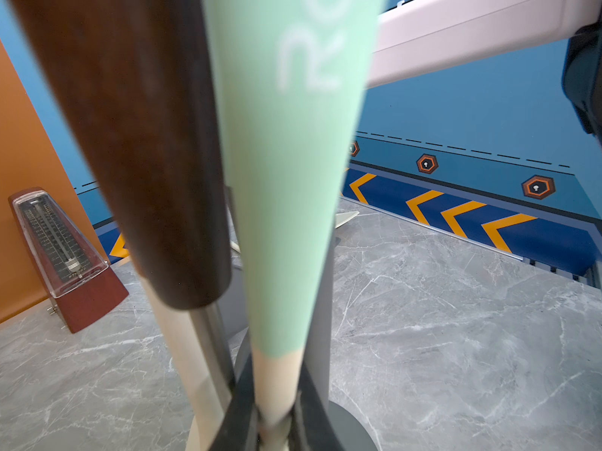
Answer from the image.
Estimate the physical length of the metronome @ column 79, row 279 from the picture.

20.7 cm

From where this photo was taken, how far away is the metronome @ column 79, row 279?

38.7 cm

